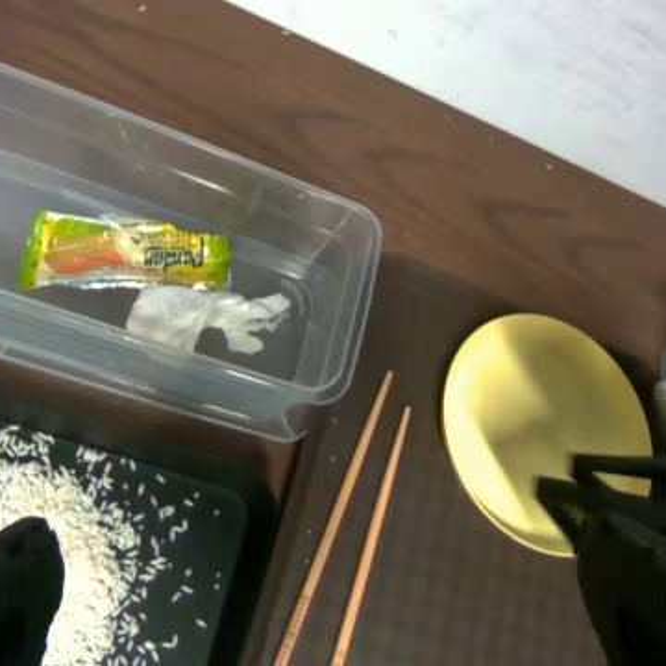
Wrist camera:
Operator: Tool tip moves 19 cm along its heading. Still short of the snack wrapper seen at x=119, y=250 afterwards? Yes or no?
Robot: yes
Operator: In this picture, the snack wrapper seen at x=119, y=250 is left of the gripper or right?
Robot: left
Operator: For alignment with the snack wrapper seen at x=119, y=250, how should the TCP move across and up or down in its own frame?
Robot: left by 13.4 cm; down by 5.7 cm
